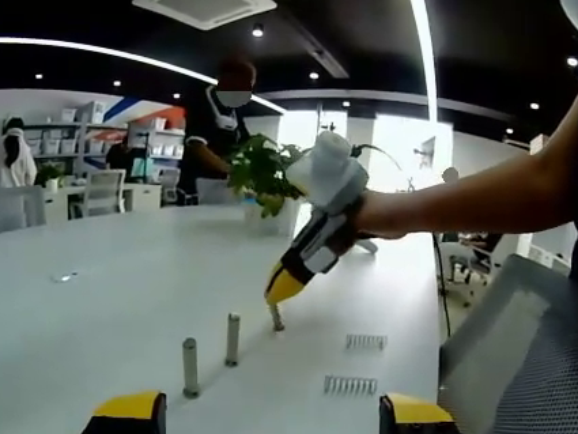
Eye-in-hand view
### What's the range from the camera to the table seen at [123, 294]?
approximately 38.4 cm

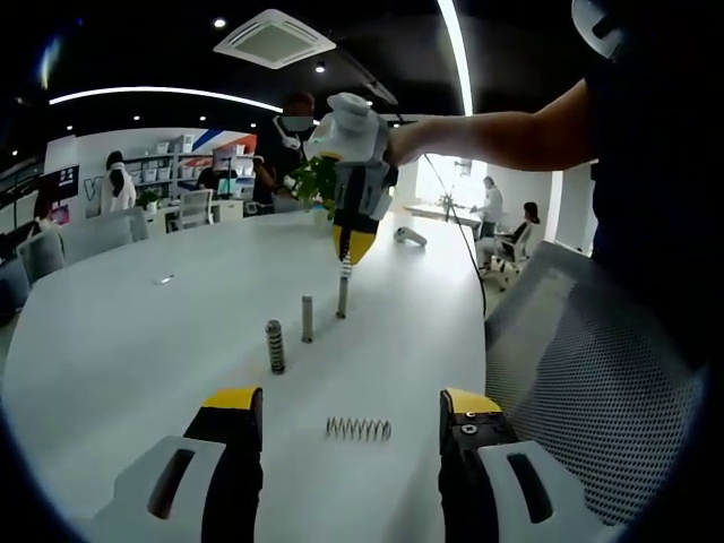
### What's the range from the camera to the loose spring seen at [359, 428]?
approximately 17.2 cm

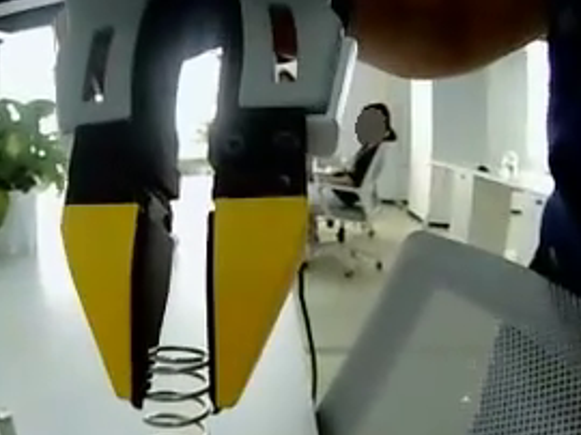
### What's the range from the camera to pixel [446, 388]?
approximately 25.3 cm

